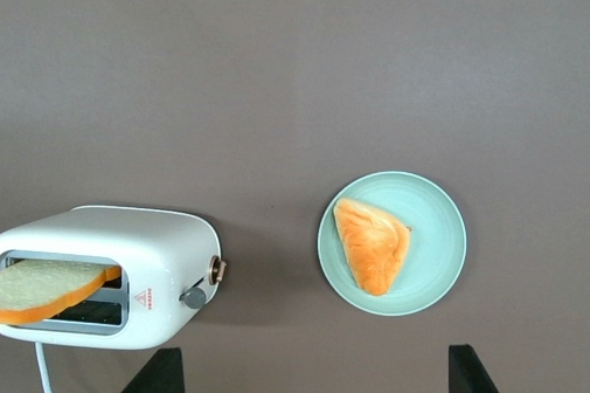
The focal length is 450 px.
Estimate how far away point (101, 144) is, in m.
0.627
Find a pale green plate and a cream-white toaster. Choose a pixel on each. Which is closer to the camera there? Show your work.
Pale green plate: pixel (444, 247), depth ≈ 61.9 cm
Cream-white toaster: pixel (162, 246), depth ≈ 50.0 cm
Depths: 50.0 < 61.9
Closer: cream-white toaster
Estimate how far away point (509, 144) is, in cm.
60.8
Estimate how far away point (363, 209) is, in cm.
59.3
